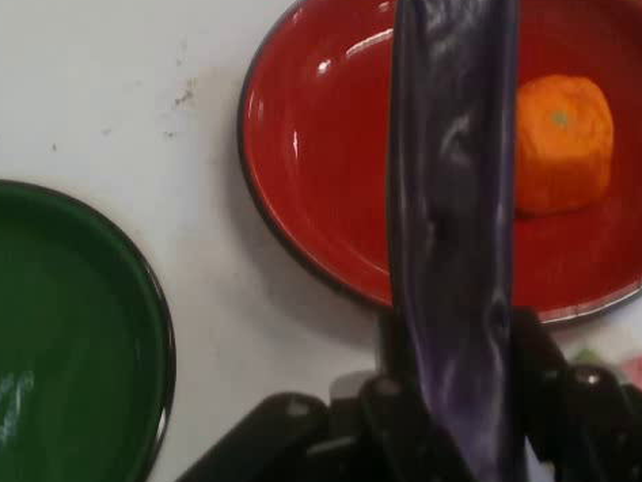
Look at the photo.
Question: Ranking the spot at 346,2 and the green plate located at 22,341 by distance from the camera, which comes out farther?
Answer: spot at 346,2

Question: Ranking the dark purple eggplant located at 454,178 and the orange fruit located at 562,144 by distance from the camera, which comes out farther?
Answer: orange fruit

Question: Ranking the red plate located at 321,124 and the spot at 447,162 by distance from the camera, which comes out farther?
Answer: red plate located at 321,124

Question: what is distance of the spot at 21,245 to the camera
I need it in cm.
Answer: 41.8

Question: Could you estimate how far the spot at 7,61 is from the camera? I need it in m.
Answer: 0.491

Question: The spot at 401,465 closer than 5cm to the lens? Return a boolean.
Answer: false

